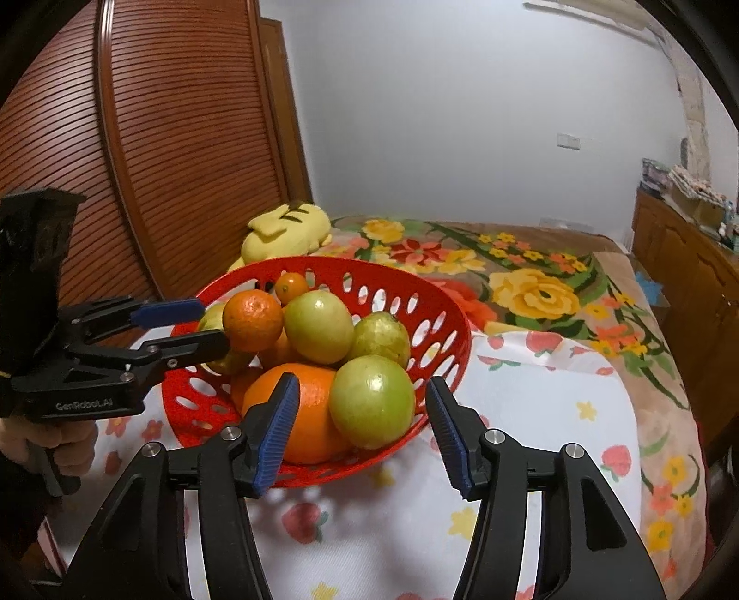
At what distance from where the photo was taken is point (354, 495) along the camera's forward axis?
0.592 feet

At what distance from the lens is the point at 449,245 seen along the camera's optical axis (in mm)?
1083

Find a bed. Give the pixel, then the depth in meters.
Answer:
[545,296], 0.749 meters

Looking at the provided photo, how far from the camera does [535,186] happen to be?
1518 mm

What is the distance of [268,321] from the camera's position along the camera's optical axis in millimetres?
189

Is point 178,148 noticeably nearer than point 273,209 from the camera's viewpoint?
Yes

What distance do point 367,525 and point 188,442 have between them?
5.29 inches

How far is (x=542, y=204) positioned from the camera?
1.566m

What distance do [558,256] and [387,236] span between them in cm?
73.0

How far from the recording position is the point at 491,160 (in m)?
1.554

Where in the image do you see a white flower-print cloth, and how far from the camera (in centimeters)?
(531, 393), 22.5 centimeters

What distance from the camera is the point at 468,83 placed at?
4.205 ft

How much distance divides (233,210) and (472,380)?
3.306 ft

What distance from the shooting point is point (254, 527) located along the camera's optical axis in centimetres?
15.8

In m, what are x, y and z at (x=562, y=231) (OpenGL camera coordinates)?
(0.917, 0.341, -1.033)

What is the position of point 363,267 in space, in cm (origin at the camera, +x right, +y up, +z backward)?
(0.1, 3.8, -28.6)

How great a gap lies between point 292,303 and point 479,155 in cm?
187.4

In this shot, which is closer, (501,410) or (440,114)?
(501,410)
